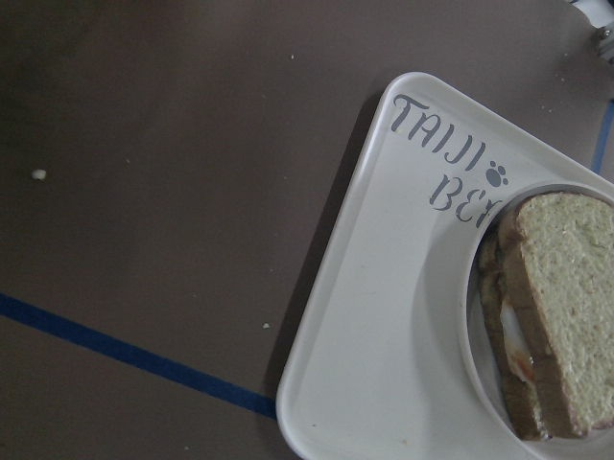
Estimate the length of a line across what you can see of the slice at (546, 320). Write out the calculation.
Real size: about 15.7 cm
Endpoints: (546, 194), (546, 436)
Size in pixels = 436 - 194 = 242 px
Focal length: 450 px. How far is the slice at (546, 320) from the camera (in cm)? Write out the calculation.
Depth = focal length * real size / size in pixels = 450 * 15.7 / 242 = 29.2 cm
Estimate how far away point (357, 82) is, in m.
0.309
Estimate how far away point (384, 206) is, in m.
0.299
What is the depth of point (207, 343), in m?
0.252
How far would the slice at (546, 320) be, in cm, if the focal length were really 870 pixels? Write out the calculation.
Depth = focal length * real size / size in pixels = 870 * 15.7 / 242 = 56.4 cm
